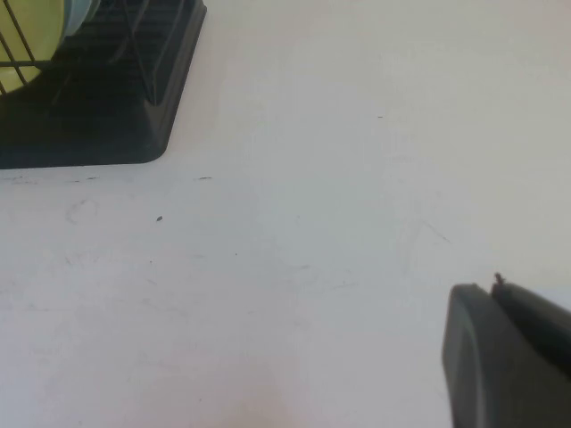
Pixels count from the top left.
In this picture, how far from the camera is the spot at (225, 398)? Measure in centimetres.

Its depth is about 25 cm.

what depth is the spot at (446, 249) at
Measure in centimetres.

Roughly 30 cm.

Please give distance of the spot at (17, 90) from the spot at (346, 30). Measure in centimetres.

Roughly 31 cm.

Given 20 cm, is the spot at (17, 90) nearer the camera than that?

no

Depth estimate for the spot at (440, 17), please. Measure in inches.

Estimated at 21 in.

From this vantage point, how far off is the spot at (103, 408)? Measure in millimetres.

That's 246 mm.

